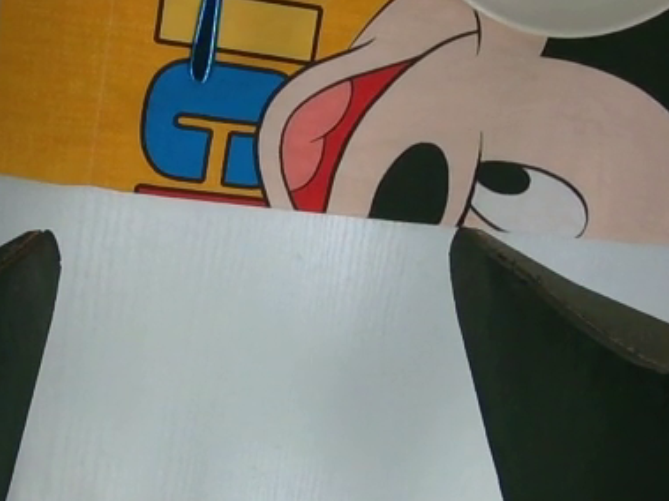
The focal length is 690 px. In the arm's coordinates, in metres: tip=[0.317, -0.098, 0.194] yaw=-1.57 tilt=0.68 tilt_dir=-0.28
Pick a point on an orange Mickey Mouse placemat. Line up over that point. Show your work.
Orange Mickey Mouse placemat: pixel (362, 96)
Where the gripper would land: (171, 118)
Error right in the image ~ 0.092 m
Error up in the image ~ 0.008 m
Image right, in the arm's axes = (cos(yaw), sin(yaw)) = (cos(-1.57), sin(-1.57)) = (0.001, -1.000)
Image up, in the arm's axes = (-sin(yaw), cos(yaw)) = (1.000, 0.001)
Move = error right * image right + error up * image up = 0.092 * (0.001, -1.000) + 0.008 * (1.000, 0.001) = (0.008, -0.092) m
New position = tip + move = (0.317, -0.098) + (0.008, -0.092) = (0.325, -0.190) m
Distance to move = sqrt(0.008**2 + (-0.092)**2) = 0.092 m
Already lined up (within 0.02 m)? 0.092 >= 0.02, so no
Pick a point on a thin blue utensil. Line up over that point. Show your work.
Thin blue utensil: pixel (205, 44)
Where the gripper would land: (171, 118)
Error right in the image ~ 0.016 m
Error up in the image ~ 0.033 m
Image right, in the arm's axes = (cos(yaw), sin(yaw)) = (cos(-1.57), sin(-1.57)) = (0.001, -1.000)
Image up, in the arm's axes = (-sin(yaw), cos(yaw)) = (1.000, 0.001)
Move = error right * image right + error up * image up = 0.016 * (0.001, -1.000) + 0.033 * (1.000, 0.001) = (0.033, -0.016) m
New position = tip + move = (0.317, -0.098) + (0.033, -0.016) = (0.350, -0.114) m
Distance to move = sqrt(0.033**2 + (-0.016)**2) = 0.037 m
Already lined up (within 0.02 m)? 0.037 >= 0.02, so no
